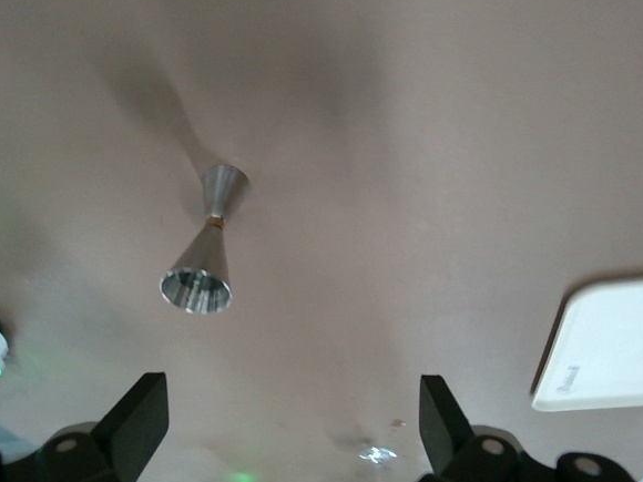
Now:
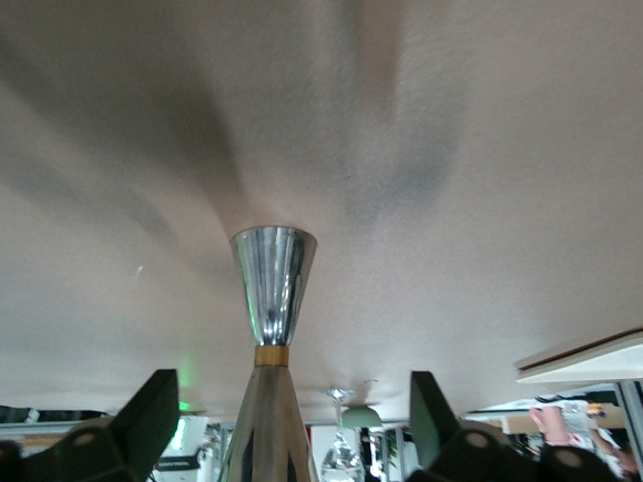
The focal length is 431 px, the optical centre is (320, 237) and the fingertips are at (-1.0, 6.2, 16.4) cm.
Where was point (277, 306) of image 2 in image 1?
[217, 200]
